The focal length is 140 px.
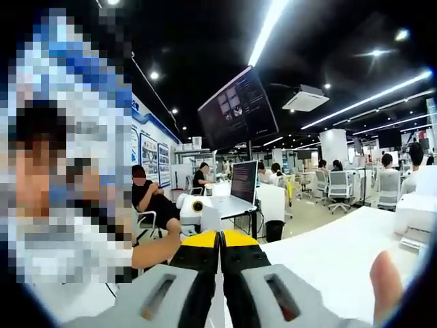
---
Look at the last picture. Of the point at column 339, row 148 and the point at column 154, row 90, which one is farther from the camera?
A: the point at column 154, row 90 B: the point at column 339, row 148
B
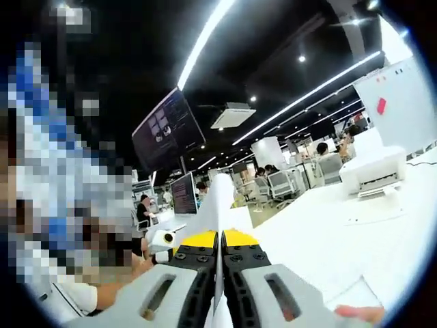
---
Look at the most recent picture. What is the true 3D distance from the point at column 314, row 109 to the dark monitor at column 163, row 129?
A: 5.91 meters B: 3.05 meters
A
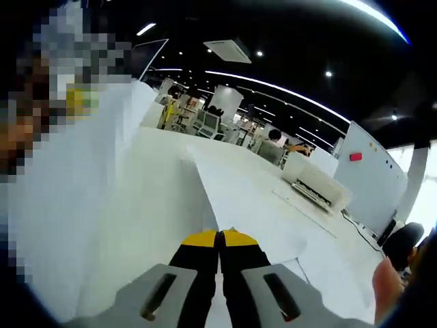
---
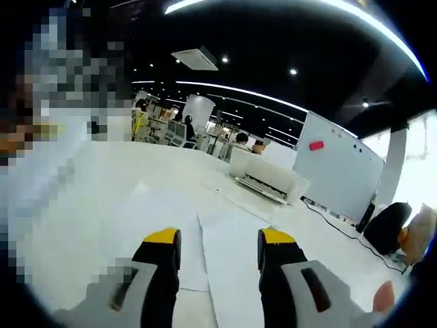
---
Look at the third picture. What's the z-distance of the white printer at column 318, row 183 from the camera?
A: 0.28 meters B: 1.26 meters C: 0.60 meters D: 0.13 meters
C
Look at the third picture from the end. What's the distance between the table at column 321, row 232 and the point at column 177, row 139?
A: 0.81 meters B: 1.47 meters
A
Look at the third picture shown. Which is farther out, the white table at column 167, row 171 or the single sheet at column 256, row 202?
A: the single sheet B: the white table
A
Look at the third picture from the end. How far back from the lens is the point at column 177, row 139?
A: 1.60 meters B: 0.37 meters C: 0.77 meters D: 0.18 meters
C
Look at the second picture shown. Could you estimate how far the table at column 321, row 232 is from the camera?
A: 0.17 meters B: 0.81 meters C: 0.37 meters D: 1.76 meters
C
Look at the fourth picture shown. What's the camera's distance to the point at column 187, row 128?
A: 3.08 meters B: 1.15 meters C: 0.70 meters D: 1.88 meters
A
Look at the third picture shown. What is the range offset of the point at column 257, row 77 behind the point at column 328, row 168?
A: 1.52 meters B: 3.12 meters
B
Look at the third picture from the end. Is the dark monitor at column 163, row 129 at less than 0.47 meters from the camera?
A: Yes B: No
B
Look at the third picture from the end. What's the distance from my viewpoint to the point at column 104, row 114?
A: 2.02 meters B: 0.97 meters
A
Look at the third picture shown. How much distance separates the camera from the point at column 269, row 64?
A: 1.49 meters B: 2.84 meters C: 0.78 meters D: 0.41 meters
B
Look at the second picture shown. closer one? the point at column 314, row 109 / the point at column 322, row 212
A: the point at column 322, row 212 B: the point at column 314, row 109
A
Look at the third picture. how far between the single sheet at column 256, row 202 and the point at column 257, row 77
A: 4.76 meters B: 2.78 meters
A
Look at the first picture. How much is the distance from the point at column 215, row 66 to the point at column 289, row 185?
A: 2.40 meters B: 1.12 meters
A
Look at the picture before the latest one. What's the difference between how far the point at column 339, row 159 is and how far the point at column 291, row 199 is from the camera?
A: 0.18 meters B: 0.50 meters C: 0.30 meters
C
